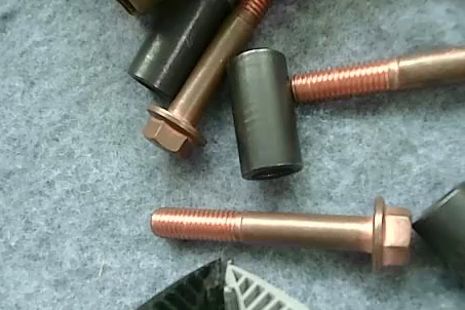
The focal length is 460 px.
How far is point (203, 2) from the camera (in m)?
0.137
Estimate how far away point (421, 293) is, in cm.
13.0
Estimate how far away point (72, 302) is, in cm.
15.4
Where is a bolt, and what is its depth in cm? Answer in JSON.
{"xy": [281, 228], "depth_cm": 13.2}
